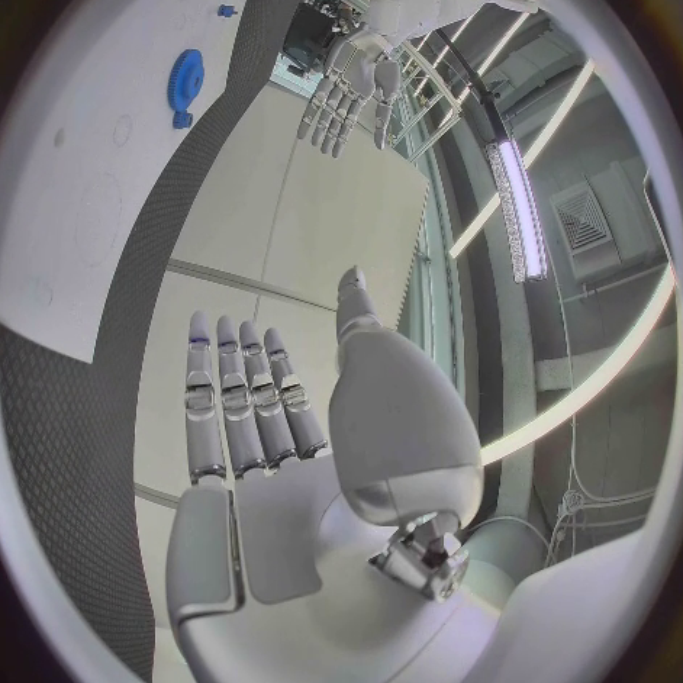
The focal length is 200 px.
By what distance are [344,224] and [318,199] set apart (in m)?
0.18

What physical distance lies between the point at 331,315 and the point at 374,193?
660 mm

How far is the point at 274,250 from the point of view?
3.063 ft

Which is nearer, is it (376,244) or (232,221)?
(232,221)

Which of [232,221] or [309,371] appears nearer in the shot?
[232,221]

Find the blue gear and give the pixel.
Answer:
[186,79]

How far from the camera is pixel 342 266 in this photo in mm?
1078

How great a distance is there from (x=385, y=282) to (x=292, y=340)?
25.23 inches

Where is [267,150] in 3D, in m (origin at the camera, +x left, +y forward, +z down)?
(0.391, 0.811, -0.824)

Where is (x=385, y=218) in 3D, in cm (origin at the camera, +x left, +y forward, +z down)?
(-27.4, 111.5, -61.6)

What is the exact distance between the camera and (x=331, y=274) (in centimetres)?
106.8

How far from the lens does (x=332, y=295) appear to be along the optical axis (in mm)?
1087

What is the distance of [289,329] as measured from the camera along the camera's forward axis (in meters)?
1.04

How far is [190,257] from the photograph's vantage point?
31.03 inches

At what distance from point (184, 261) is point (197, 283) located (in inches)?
4.74

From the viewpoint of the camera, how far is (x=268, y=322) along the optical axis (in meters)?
0.98

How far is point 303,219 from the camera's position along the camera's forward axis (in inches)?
37.35
